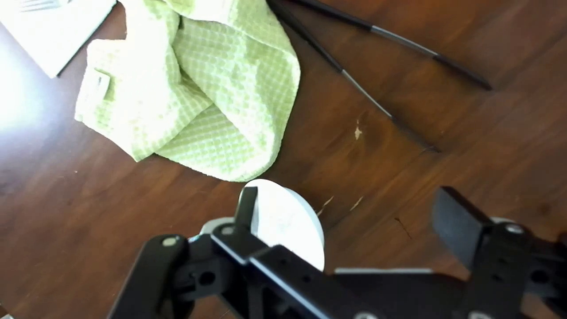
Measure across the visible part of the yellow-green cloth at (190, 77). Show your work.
Actual span ≈ 28.5 cm
Endpoints: (87, 55), (294, 101)
Span in the image = √((294 - 87)² + (101 - 55)²) = 212 px
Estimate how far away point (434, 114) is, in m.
0.379
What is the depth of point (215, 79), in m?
0.383
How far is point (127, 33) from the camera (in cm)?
42.8
